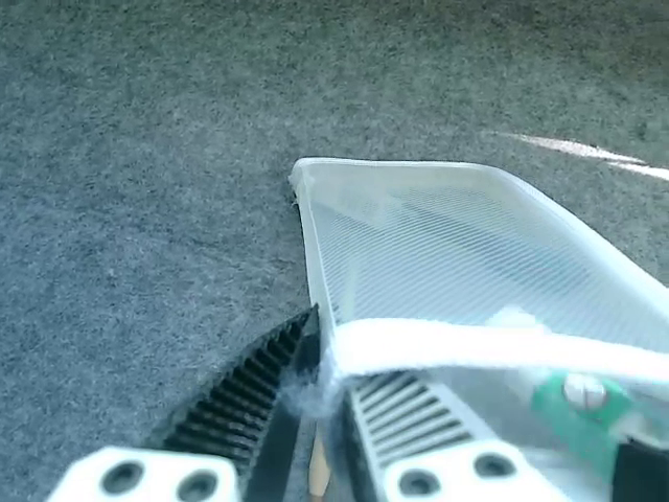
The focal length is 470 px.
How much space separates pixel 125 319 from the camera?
25.9cm

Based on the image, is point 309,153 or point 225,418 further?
point 309,153

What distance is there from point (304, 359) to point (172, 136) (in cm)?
22.3

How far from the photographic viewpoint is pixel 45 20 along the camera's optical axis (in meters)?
0.323

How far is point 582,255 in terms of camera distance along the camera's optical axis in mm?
253

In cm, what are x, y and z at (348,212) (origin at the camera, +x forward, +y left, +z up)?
(26.5, -0.8, 2.1)

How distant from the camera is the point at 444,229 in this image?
0.262 m

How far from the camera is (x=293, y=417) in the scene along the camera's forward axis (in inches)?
4.13

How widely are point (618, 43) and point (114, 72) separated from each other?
0.338m

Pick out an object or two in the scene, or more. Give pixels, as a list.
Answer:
- glue stick (570,402)

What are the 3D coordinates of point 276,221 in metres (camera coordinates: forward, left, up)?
(0.278, 0.034, 0.017)

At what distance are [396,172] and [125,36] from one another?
20.6 centimetres

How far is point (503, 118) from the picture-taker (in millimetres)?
302

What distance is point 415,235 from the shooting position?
260 mm

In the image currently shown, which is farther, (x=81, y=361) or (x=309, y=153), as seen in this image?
(x=309, y=153)

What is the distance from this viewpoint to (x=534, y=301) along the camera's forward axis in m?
0.233

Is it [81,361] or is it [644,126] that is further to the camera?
[644,126]

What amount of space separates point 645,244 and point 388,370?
24.0cm
